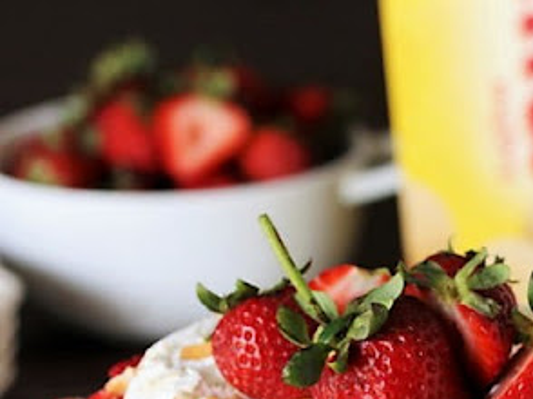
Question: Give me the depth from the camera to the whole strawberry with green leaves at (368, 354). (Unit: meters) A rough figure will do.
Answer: 0.78 meters.

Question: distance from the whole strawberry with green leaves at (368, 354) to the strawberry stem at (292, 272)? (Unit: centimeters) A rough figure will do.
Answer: 3 centimeters.

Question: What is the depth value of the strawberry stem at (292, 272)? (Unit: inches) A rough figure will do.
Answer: 31 inches.

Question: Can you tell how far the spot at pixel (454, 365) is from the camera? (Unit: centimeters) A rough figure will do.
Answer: 79 centimeters.

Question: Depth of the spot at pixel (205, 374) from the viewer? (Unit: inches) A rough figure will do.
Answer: 32 inches.

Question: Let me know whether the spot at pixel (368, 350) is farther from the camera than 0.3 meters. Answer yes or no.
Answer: Yes.

